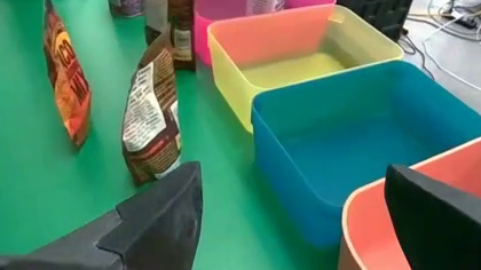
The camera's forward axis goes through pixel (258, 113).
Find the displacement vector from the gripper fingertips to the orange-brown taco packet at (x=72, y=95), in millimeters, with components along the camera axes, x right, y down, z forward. (-169, -33, 198)
